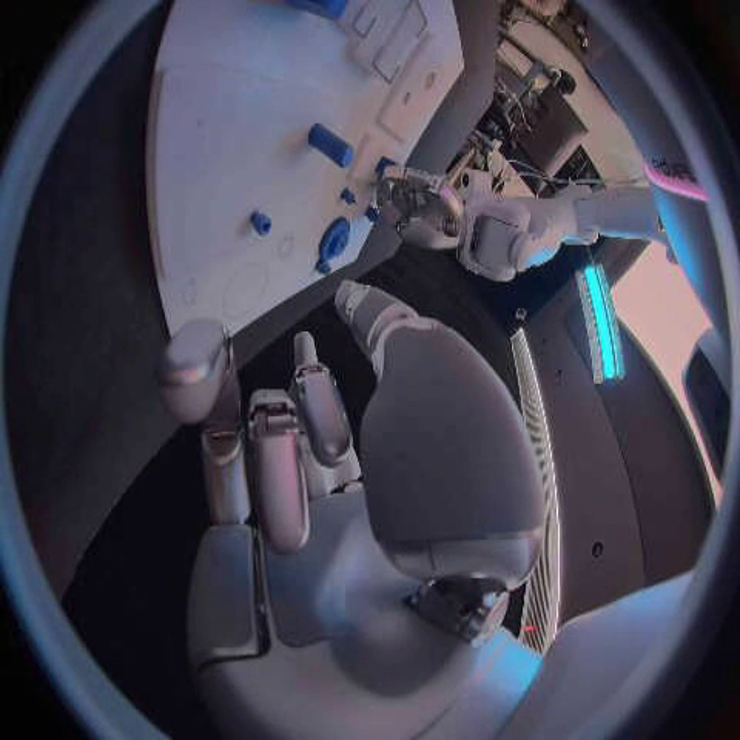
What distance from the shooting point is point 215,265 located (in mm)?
133

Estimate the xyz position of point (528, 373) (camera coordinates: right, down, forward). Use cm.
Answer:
(178.1, 4.1, 184.2)

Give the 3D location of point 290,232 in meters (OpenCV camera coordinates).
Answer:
(-0.079, -0.119, 0.200)

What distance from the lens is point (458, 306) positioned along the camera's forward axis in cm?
206.0

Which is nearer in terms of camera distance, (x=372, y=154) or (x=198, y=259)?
(x=198, y=259)

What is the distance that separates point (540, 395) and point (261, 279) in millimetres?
2211

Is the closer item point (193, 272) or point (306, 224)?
point (193, 272)

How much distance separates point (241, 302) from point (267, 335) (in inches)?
5.07

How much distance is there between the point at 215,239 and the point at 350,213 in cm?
22.6

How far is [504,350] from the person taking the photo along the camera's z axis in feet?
7.70

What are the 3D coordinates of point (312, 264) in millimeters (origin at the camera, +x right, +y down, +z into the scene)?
(-78, -127, 294)

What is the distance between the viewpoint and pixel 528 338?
2.28 meters

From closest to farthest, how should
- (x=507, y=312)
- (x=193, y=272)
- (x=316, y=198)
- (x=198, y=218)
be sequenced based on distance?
(x=198, y=218)
(x=193, y=272)
(x=316, y=198)
(x=507, y=312)

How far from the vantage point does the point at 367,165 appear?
0.721 ft

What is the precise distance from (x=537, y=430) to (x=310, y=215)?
6.412ft

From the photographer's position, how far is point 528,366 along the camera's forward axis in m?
1.91

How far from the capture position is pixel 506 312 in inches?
101.44

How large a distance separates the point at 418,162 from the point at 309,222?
312 mm

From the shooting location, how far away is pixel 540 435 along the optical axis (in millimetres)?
1286

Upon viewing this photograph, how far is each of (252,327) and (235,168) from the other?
0.20 metres

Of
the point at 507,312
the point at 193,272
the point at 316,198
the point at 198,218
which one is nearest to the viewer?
the point at 198,218

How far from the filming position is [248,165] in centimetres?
9.9
